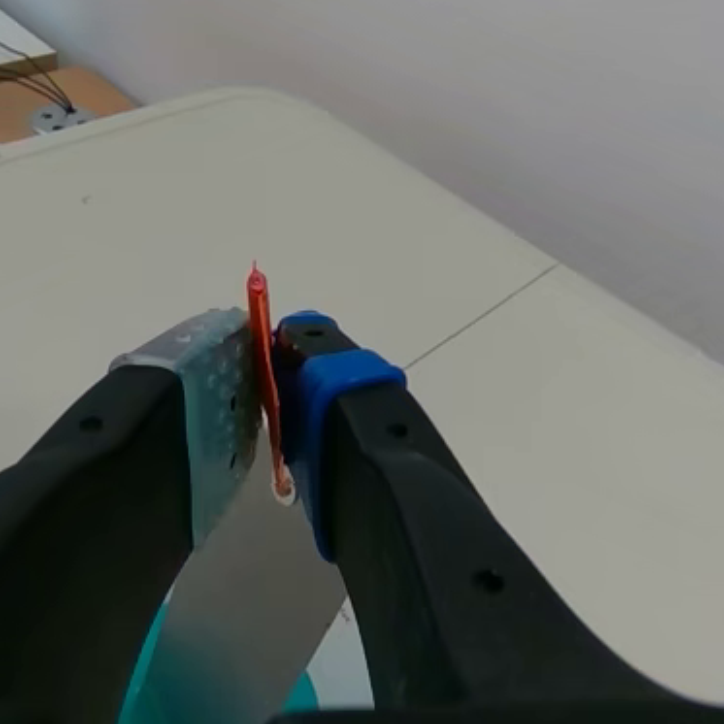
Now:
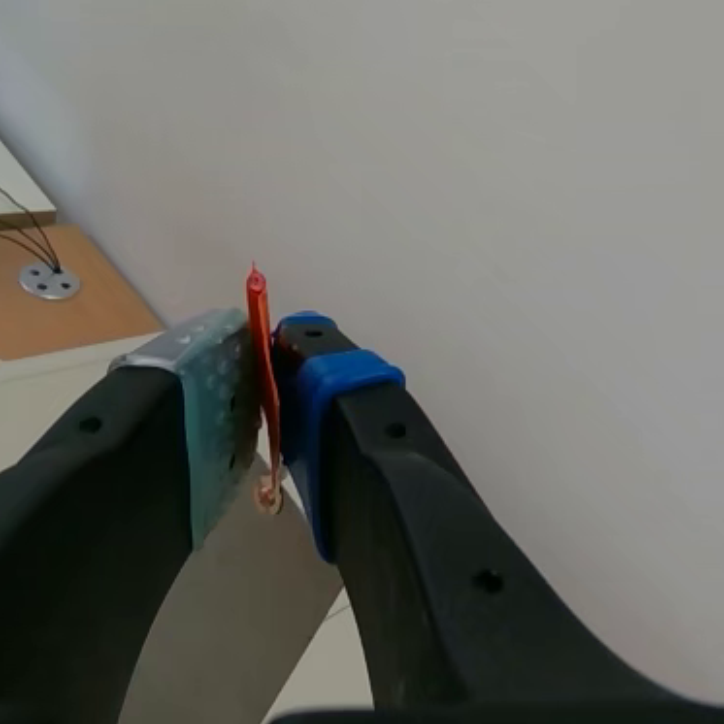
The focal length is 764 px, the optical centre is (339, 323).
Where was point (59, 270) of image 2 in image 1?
[72, 109]
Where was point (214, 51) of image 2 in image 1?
out of view
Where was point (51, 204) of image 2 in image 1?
[49, 48]
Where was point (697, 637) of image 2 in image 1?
out of view
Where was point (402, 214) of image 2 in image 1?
out of view
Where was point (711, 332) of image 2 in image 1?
out of view
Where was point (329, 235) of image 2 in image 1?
out of view
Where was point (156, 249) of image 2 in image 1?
[169, 60]
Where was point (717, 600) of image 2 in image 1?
out of view
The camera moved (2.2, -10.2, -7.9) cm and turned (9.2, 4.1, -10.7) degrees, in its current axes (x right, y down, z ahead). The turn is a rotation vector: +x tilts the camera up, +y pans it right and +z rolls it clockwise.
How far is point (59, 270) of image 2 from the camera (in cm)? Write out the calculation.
Match in image 1: (72, 109)
Lens distortion: small
Without the rotation = (72, 109) rotated by (-9.2, -4.1, 10.7) degrees = (53, 182)
Parallax in y = 182 − 270 = -88 px
Pixels from centre = 182 − 323 = -141 px
Depth = (focal length × move down − pixels from centre × move ahead) / parallax = (764 × (-10.2) − (-141) × (-7.9)) / (-88) = (-7792.8 − 1113.9) / (-88) = -8906.7 / (-88) = 101.2 cm
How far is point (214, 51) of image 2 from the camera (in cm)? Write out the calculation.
Match in image 1: out of view, so can't triangulate
Depth ≈ 82.5 cm
